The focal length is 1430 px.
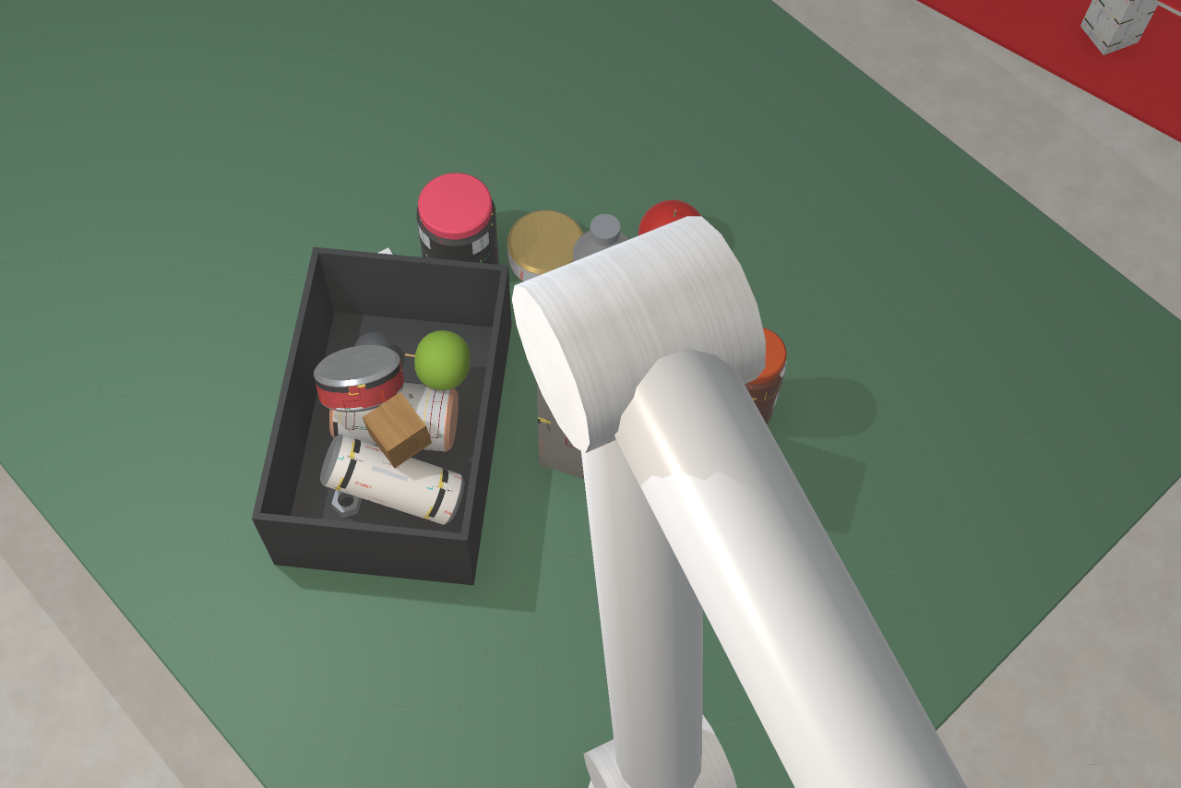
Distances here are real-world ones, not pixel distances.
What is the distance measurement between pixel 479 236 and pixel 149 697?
0.948m

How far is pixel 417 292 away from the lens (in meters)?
1.501

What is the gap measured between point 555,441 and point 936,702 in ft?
1.462

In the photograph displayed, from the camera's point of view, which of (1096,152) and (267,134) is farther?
(1096,152)

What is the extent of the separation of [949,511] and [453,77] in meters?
0.770

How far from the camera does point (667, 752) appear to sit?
1.073m

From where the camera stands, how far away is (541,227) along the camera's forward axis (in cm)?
157.3

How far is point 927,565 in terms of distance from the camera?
1.437 meters

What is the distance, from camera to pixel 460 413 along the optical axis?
59.08 inches

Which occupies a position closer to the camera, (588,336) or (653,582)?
(588,336)

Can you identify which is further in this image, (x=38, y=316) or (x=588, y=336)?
(x=38, y=316)

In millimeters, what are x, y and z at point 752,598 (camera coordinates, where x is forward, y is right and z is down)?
(655, 74, 94)

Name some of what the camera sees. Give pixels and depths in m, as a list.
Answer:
- can [390,483]: 1.384 m
- block [397,430]: 1.356 m

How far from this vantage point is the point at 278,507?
4.547 feet

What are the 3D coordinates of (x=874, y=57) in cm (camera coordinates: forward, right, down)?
(258.6, 51.3, -60.9)

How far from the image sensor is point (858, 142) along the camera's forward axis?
1679 millimetres

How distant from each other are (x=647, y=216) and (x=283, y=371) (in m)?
0.425

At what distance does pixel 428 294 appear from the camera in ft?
4.929
